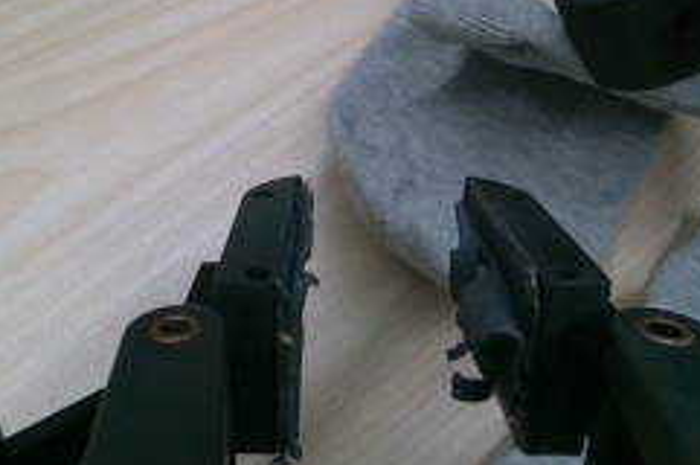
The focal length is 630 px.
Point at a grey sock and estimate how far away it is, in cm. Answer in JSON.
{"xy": [460, 103], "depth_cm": 15.6}
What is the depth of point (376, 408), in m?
0.127
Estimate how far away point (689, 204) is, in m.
0.160
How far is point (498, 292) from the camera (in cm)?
8.3
